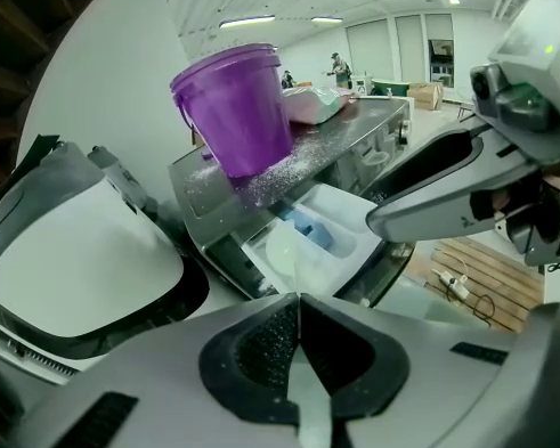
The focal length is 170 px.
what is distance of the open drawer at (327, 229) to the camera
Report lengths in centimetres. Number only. 22.1
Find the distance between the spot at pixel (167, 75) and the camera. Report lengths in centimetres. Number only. 98.8
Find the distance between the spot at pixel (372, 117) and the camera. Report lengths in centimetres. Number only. 29.4
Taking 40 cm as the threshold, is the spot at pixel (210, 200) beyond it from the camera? No
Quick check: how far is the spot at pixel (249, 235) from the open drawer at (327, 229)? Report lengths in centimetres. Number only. 10.2
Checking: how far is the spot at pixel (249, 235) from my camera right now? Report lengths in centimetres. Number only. 22.2
